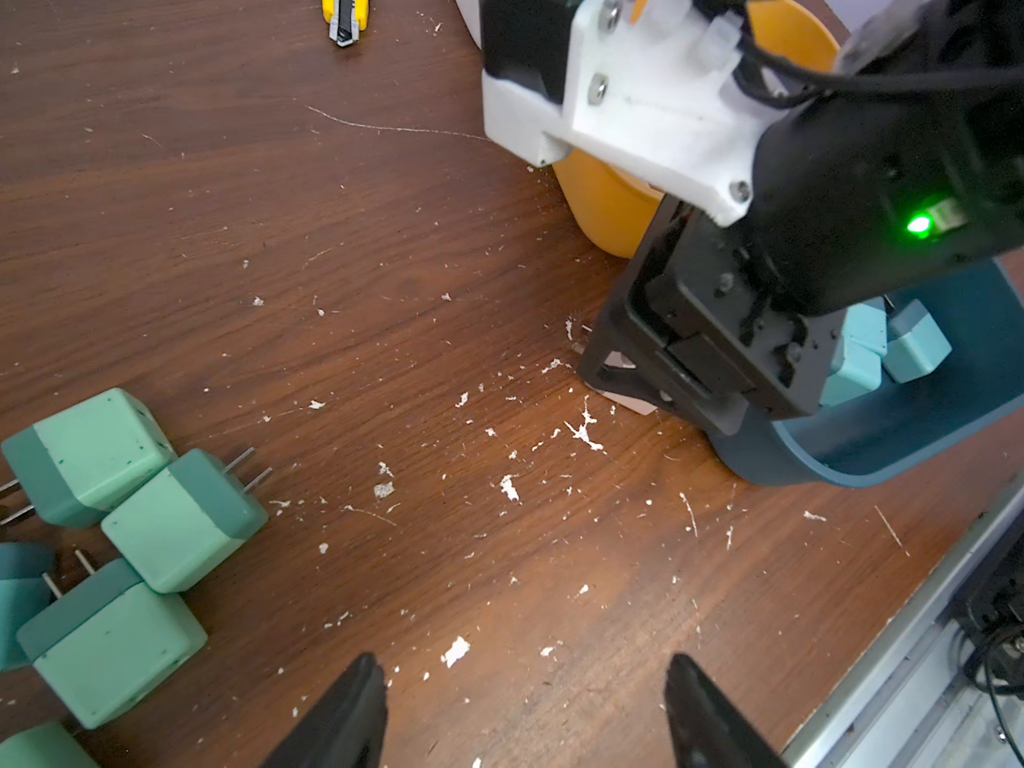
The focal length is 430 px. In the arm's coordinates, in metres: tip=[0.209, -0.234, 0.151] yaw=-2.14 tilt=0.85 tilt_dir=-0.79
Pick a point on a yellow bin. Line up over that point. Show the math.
Yellow bin: pixel (614, 201)
Going straight down, the gripper lands at: (454, 620)
Gap right in the image ≈ 0.079 m
Gap up in the image ≈ 0.219 m
Image right, in the arm's axes = (cos(yaw), sin(yaw)) = (cos(-2.14), sin(-2.14)) = (-0.539, -0.842)
Image up, in the arm's axes = (-sin(yaw), cos(yaw)) = (0.842, -0.539)
Move = gap right × image right + gap up × image up = 0.079 × (-0.539, -0.842) + 0.219 × (0.842, -0.539) = (0.142, -0.185) m
Goal = tip + move = (0.209, -0.234) + (0.142, -0.185) = (0.351, -0.419) m
Length of the move = √(0.142² + (-0.185)²) = 0.233 m
Lined up already (within 0.02 m)? 0.233 ≥ 0.02, so no
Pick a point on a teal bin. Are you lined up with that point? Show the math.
Teal bin: pixel (972, 388)
Going straight down, the gripper lands at: (454, 620)
Gap right in the image ≈ 0.358 m
Gap up in the image ≈ 0.140 m
Image right, in the arm's axes = (cos(yaw), sin(yaw)) = (cos(-2.14), sin(-2.14)) = (-0.539, -0.842)
Image up, in the arm's axes = (-sin(yaw), cos(yaw)) = (0.842, -0.539)
Move = gap right × image right + gap up × image up = 0.358 × (-0.539, -0.842) + 0.140 × (0.842, -0.539) = (-0.075, -0.377) m
Goal = tip + move = (0.209, -0.234) + (-0.075, -0.377) = (0.134, -0.611) m
Length of the move = √((-0.075)² + (-0.377)²) = 0.384 m
Lined up (within 0.02 m)? 0.384 ≥ 0.02, so no
